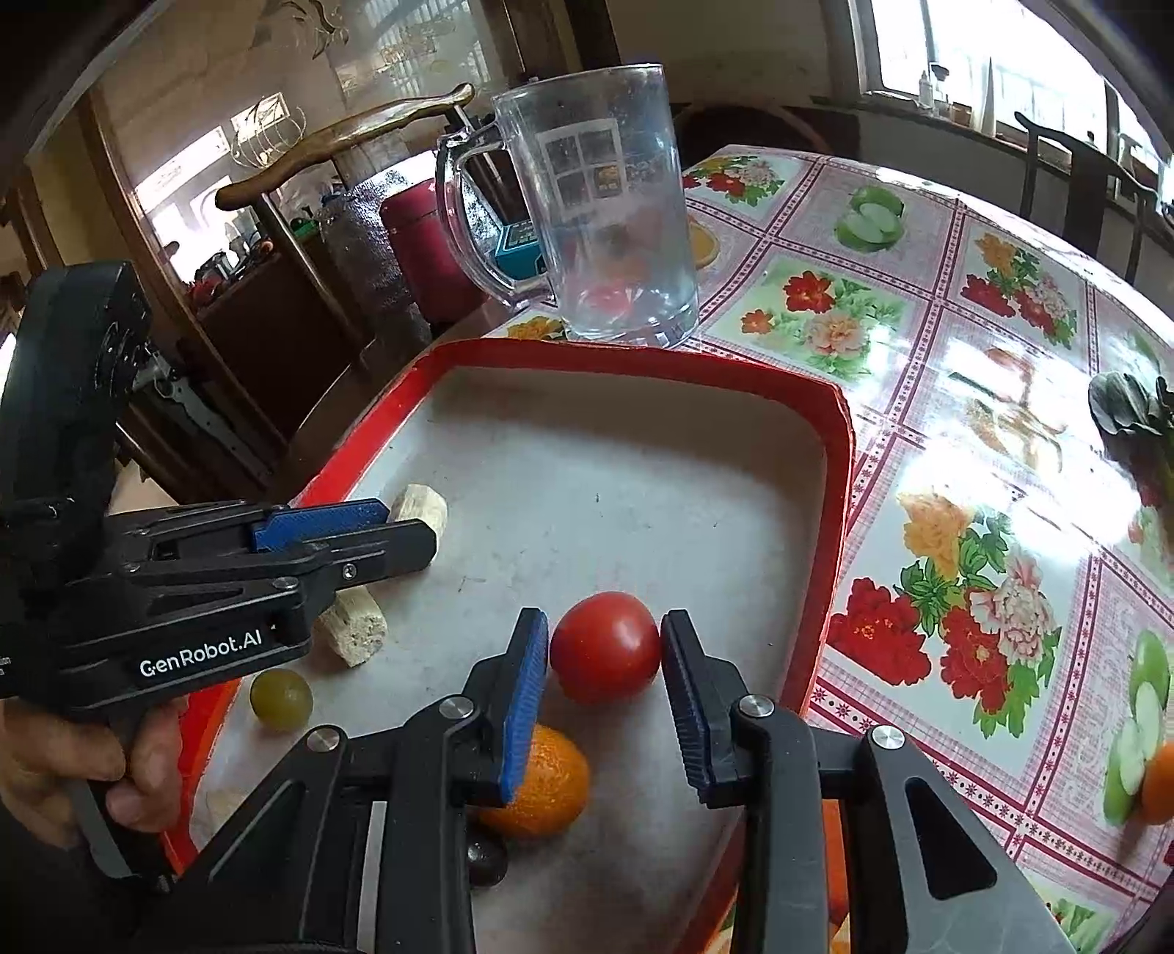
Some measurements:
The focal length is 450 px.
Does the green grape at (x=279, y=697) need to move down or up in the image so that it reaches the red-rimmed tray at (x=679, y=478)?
up
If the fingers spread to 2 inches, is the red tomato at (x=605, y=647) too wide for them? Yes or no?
no
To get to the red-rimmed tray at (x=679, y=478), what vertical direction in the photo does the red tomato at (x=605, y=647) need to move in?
up
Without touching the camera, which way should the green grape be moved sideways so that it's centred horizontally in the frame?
right
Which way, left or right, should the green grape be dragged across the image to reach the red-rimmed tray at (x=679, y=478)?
right
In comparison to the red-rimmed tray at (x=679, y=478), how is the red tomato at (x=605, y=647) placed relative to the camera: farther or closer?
closer
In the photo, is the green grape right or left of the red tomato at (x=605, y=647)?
left
